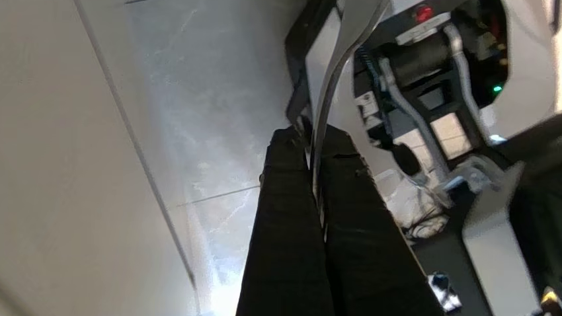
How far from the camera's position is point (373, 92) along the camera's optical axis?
0.895 m

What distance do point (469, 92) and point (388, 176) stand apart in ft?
0.819

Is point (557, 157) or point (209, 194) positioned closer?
point (557, 157)

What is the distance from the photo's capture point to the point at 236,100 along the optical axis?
1062 mm

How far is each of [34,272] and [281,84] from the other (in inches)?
34.07

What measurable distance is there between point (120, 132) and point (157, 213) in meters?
0.164

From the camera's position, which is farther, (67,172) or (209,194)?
(209,194)

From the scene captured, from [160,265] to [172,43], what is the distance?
51.7cm

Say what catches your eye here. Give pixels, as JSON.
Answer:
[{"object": "fork", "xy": [351, 14]}]

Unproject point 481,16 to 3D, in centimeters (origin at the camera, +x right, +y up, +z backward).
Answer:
(39.4, 28.0, -85.6)

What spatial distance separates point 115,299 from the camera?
36.2 cm

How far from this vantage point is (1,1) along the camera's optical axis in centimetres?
28.6

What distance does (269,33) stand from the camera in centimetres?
95.8

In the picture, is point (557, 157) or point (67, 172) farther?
point (557, 157)

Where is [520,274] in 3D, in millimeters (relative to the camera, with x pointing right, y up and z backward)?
(259, -127, -470)

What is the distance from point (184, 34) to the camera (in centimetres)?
89.7

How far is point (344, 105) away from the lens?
86.7 cm

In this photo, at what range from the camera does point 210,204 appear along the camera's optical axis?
1.275 metres
